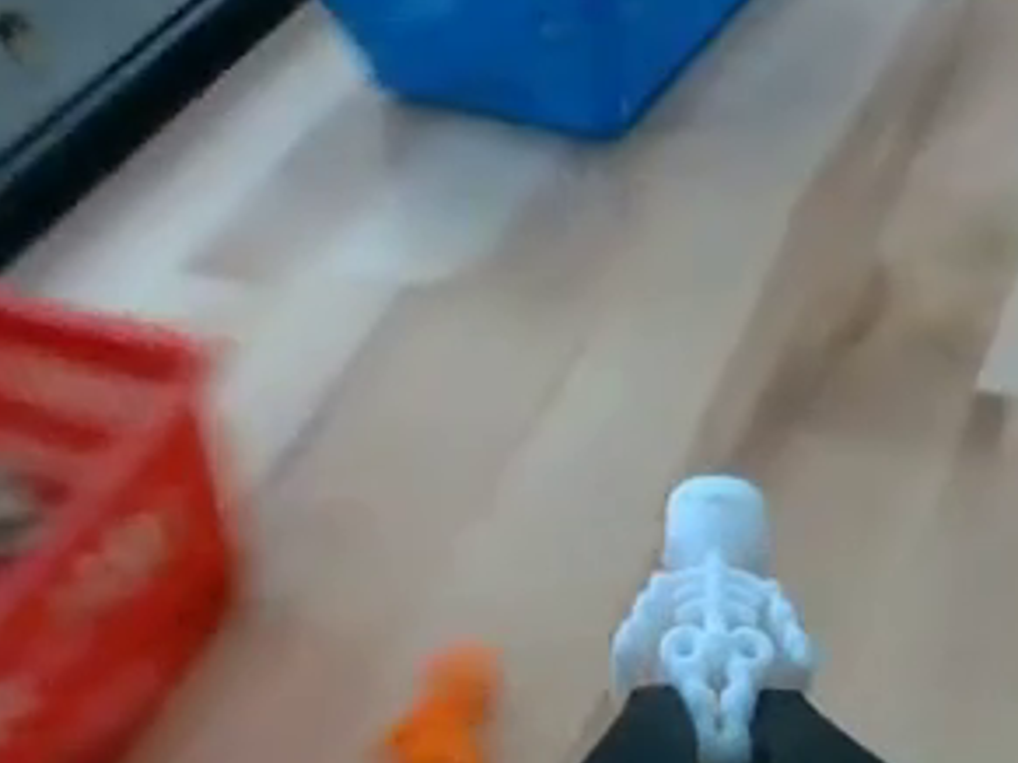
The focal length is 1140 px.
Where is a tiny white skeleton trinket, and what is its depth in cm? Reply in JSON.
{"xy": [708, 621], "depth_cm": 10.6}
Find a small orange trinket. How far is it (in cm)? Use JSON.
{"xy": [435, 747], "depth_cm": 19.6}
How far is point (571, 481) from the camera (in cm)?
24.5
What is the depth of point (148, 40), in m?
0.366
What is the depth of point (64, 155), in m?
0.338
